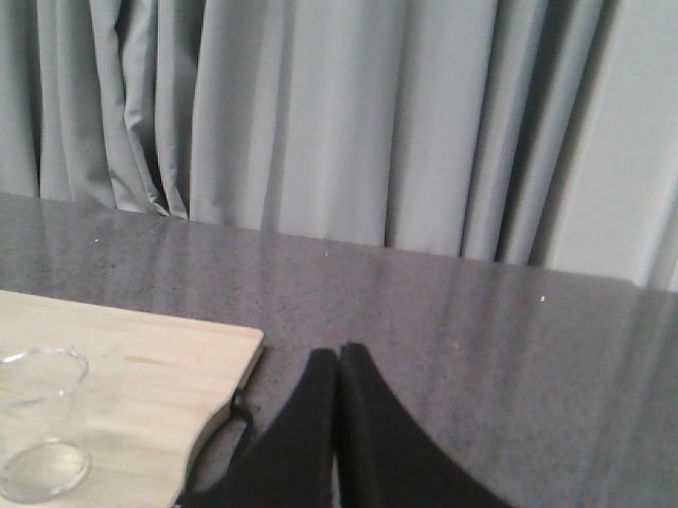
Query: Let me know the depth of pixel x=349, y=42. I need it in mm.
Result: 669 mm
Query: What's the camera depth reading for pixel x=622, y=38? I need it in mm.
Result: 653 mm
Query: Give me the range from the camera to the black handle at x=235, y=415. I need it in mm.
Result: 359 mm
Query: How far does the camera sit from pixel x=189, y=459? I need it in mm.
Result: 298 mm
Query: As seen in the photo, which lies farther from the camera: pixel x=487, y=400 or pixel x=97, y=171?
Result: pixel x=97, y=171
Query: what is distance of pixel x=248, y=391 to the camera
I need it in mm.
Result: 392 mm
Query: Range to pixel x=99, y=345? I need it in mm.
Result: 395 mm
